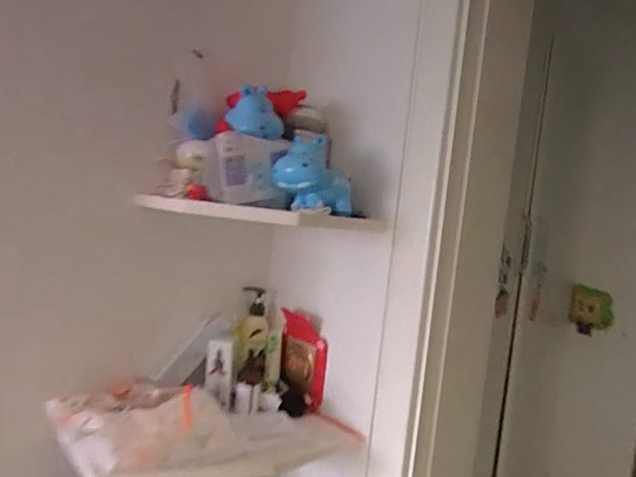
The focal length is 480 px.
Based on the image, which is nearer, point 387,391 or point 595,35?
point 387,391

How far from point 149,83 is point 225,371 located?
0.519m

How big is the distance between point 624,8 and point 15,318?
5.632 feet

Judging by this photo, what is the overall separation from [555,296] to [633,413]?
0.453m

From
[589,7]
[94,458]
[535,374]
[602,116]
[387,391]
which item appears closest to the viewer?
[94,458]

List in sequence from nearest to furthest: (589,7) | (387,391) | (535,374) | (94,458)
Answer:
1. (94,458)
2. (387,391)
3. (589,7)
4. (535,374)

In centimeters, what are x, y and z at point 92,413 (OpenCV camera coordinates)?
(-33.0, 25.6, 70.6)

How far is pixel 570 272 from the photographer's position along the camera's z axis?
1.793 metres

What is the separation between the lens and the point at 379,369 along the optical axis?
82.4cm

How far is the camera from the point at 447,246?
767mm

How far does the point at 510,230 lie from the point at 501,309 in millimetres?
251

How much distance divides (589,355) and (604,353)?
0.157ft

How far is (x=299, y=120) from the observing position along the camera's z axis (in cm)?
87.5

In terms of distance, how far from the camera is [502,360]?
1456mm

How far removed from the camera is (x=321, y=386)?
0.897m

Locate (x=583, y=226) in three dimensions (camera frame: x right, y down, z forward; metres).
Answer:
(0.961, -0.042, 1.749)

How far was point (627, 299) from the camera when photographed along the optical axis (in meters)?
1.704

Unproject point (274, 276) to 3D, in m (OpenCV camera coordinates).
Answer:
(-0.091, 0.079, 1.007)

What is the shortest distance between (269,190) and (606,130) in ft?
4.543

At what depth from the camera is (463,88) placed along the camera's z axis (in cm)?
79.0

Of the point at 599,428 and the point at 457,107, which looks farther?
the point at 599,428

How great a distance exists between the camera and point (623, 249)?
170.7 centimetres

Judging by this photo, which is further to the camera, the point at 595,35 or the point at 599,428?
the point at 599,428
